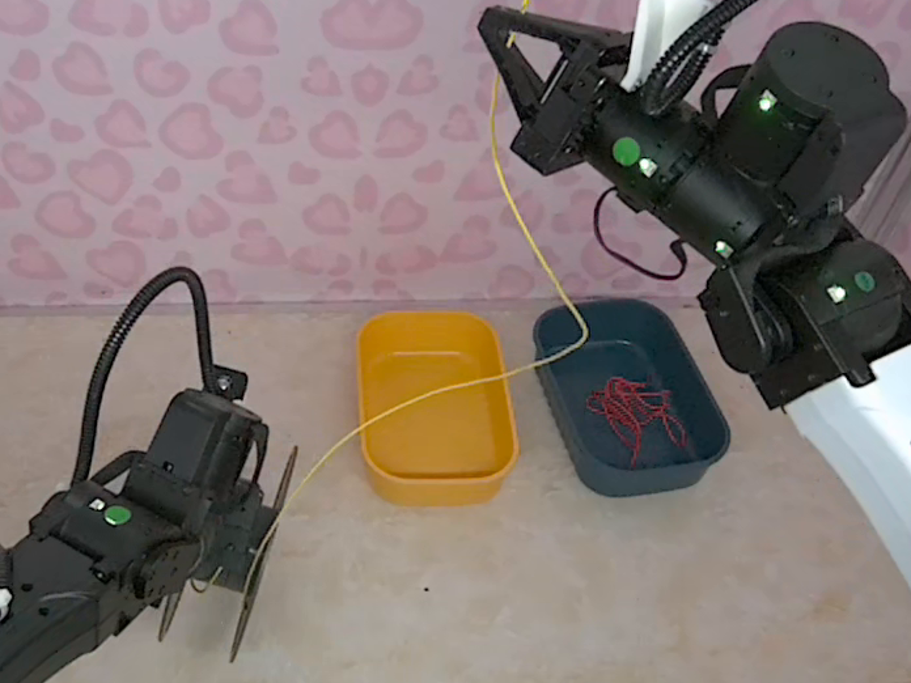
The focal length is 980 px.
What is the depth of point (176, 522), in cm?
62.1
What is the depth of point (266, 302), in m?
1.263
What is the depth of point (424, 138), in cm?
108.6
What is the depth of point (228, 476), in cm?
65.3
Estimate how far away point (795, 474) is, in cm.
107.0
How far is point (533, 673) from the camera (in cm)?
92.8
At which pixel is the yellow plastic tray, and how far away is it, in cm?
(435, 403), 78.2 cm
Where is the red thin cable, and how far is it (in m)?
(627, 406), 1.077 m
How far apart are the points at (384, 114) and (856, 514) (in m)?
0.657
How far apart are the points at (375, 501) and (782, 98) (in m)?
0.674
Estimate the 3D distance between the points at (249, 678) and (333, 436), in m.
0.297
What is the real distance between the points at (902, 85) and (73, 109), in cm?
87.8
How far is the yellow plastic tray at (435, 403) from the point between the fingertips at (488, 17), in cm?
30.5
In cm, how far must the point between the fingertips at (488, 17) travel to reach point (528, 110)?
6.6
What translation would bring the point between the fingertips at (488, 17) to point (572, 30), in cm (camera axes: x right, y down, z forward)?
3.7, 2.6, -4.9
